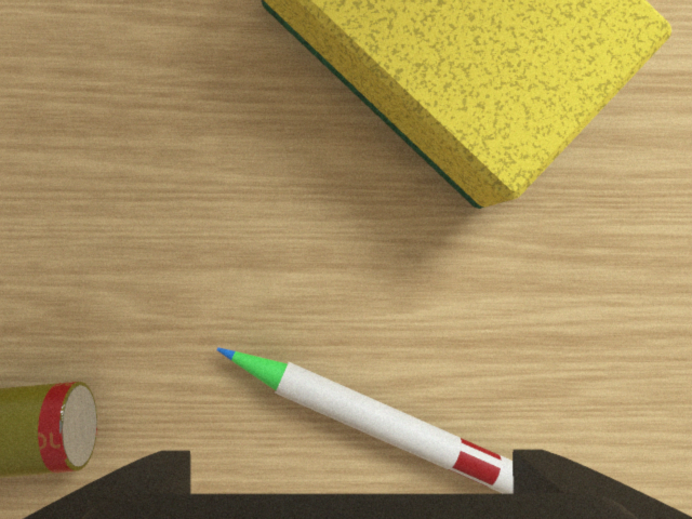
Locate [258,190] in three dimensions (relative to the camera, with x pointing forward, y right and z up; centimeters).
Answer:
(18.5, -2.8, 2.2)

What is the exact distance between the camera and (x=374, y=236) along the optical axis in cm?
18.6

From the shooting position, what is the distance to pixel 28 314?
0.598 feet

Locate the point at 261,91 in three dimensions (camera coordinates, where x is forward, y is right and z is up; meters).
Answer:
(0.184, -0.027, 0.054)

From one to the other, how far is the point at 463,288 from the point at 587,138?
63 millimetres

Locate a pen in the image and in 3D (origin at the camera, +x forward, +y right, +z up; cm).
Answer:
(380, 421), at (17.7, 1.0, -5.0)

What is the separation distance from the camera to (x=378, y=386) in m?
0.19

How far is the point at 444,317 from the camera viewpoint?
18.8cm

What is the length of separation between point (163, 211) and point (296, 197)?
43mm

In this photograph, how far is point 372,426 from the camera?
17.7 centimetres

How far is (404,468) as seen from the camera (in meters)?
0.19

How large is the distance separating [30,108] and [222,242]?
75 mm

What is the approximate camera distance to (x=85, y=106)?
18.2 cm

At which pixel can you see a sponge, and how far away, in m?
[480, 75], 0.152 m

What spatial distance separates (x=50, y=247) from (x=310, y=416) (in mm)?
100

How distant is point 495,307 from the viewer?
188 mm
